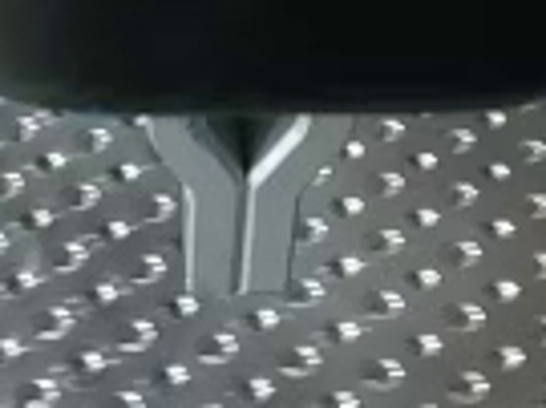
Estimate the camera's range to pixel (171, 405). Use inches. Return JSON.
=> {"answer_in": 11.1}
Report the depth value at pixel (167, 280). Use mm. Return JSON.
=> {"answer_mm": 303}
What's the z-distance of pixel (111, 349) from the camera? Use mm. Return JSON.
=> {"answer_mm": 289}
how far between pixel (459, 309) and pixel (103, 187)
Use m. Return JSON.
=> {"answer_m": 0.096}
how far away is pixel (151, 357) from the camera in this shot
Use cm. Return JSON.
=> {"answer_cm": 28.9}
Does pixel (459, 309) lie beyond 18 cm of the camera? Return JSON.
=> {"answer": true}
